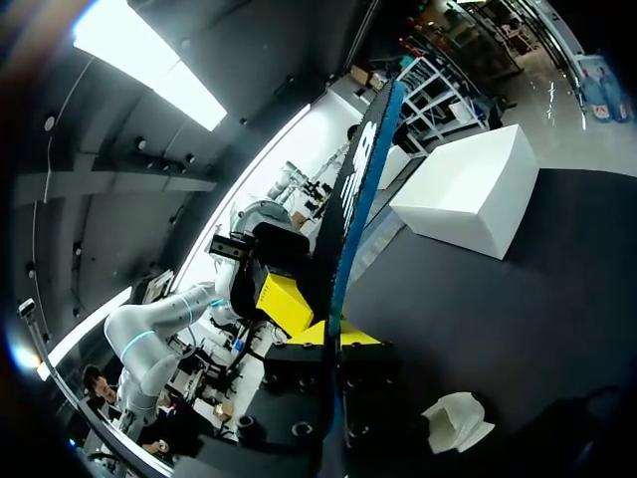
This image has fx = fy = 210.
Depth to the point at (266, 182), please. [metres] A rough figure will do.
4.4
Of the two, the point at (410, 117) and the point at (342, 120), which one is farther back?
point at (342, 120)
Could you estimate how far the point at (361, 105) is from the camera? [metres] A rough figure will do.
4.1
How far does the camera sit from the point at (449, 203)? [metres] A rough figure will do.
0.4
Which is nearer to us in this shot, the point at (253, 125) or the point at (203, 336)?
point at (253, 125)
